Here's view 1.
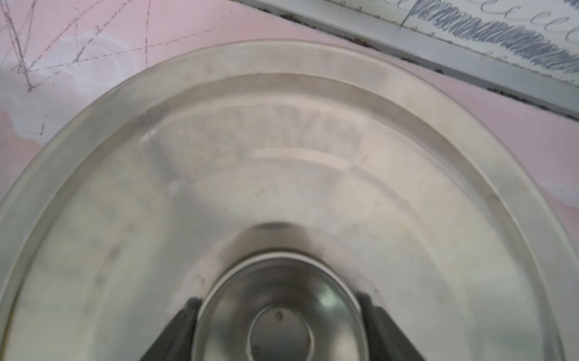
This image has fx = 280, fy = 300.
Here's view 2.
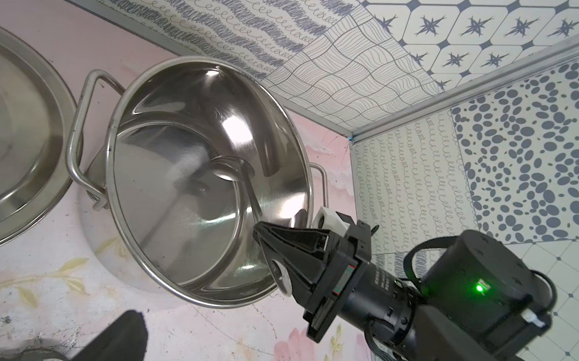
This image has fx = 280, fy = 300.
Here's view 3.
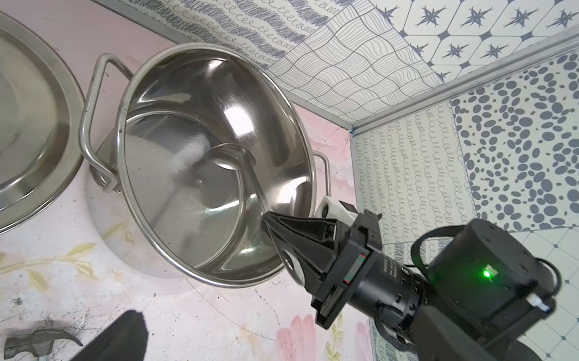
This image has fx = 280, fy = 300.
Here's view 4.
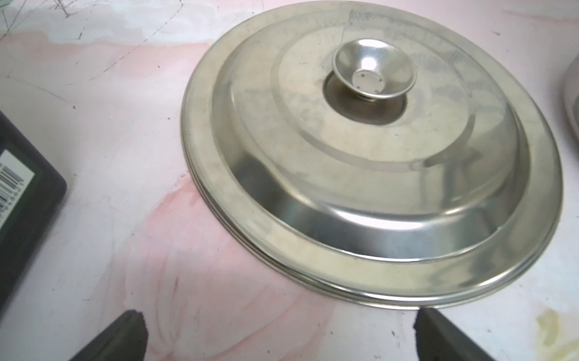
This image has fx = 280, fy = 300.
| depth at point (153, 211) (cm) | 15.9 |
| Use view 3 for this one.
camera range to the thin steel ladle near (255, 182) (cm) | 49.2 |
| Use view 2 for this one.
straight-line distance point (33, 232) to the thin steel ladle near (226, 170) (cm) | 26.7 |
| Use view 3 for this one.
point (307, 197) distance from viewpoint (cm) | 40.4 |
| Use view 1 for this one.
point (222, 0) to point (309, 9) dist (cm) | 7.9 |
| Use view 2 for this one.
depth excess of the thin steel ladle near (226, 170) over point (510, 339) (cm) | 28.8 |
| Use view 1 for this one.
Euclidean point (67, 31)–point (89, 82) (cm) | 5.0 |
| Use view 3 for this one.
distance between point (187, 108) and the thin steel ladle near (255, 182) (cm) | 16.1 |
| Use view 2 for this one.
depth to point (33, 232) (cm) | 31.1 |
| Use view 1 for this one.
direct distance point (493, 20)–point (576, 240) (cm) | 18.0 |
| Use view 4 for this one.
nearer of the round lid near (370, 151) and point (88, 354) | point (88, 354) |
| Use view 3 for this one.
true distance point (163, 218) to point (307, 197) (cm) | 21.2 |
